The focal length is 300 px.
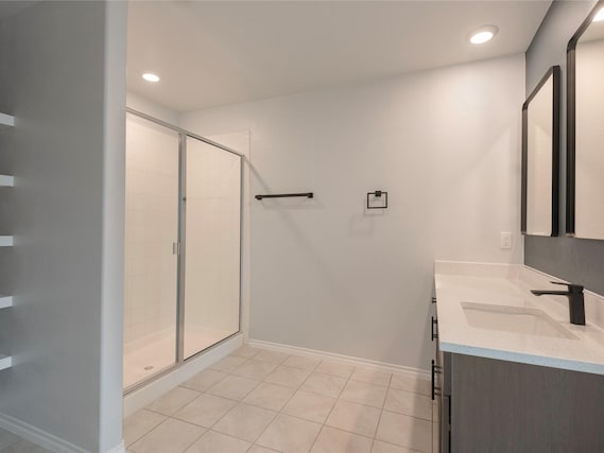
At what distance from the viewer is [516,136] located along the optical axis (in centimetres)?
210

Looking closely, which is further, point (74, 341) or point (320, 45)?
point (320, 45)

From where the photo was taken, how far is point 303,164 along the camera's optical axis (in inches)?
108

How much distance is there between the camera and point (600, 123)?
1145 mm

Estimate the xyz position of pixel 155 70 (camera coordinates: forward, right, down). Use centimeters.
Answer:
(242, -116, -123)

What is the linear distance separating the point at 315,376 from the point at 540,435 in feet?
5.60

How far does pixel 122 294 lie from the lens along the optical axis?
1.53 meters

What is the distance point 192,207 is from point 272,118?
3.65 ft

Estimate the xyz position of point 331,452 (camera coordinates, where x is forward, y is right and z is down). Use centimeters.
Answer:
(158, 16, 118)

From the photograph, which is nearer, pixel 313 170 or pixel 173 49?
pixel 173 49

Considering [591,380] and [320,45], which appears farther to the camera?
[320,45]

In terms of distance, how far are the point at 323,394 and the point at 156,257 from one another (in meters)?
1.88

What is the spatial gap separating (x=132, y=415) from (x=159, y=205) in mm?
1629

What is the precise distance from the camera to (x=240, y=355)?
9.03ft

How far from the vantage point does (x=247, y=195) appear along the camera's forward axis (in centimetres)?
299

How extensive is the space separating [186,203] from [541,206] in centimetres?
245

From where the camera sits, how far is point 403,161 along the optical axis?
2406 millimetres

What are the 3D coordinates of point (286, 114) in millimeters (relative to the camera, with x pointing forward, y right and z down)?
(2827, -147, -1046)

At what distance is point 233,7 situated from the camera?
5.59 ft

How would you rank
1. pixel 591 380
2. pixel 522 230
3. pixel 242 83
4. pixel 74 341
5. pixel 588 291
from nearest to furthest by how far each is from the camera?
pixel 591 380 < pixel 588 291 < pixel 74 341 < pixel 522 230 < pixel 242 83

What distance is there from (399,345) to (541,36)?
2.26m

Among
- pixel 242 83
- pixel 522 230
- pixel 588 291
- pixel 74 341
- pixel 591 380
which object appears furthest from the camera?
pixel 242 83

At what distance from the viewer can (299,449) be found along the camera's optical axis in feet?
5.26
